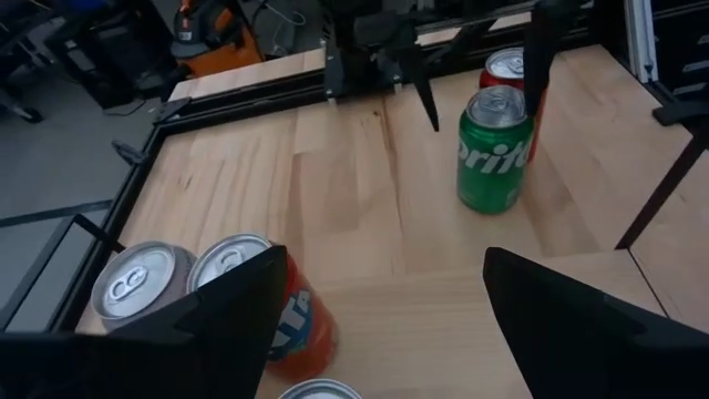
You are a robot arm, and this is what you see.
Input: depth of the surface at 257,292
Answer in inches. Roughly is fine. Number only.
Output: 3
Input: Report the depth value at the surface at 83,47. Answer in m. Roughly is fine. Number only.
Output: 2.37
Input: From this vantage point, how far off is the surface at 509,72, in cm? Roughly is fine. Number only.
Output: 34
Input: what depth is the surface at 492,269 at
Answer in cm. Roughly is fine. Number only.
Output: 10
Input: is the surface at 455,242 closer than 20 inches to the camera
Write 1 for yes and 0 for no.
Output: 1
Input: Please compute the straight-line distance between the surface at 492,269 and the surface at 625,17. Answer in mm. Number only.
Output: 566
